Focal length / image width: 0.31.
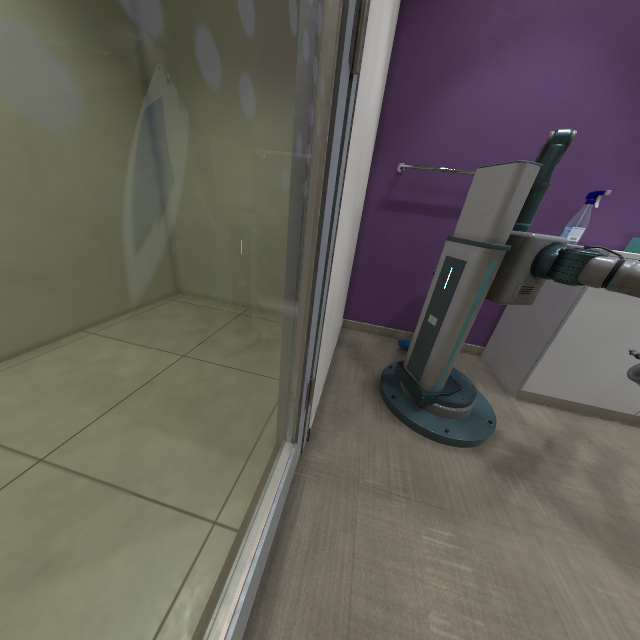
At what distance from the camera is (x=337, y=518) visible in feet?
2.193

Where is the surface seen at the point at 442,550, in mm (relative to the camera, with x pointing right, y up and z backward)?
(340, -639, -632)

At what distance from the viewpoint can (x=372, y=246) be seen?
1503 millimetres

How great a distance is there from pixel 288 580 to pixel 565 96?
6.988ft

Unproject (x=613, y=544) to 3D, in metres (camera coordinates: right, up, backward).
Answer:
(0.894, -0.684, -0.694)

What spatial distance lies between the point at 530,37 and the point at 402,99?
1.797 feet

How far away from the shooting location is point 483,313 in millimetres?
1525

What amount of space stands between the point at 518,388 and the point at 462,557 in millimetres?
963

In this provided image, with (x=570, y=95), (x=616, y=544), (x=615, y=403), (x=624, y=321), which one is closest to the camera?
(x=616, y=544)

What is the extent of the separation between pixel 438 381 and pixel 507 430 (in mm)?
445

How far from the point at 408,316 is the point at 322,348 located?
3.601 feet

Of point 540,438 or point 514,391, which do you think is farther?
point 514,391

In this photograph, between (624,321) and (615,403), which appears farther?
(615,403)

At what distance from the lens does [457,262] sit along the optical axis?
823 millimetres

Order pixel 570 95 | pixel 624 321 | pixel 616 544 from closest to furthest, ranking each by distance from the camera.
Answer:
pixel 616 544
pixel 624 321
pixel 570 95

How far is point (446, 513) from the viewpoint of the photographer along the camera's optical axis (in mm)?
714

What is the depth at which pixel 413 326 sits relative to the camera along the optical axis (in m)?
1.663

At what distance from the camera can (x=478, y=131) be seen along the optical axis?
46.18 inches

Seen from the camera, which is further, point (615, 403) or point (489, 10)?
point (615, 403)

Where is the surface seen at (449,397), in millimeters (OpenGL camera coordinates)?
(565, -338, -994)

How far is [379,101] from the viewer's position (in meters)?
1.017

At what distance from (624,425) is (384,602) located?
5.120 ft

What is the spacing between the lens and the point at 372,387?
3.940 ft
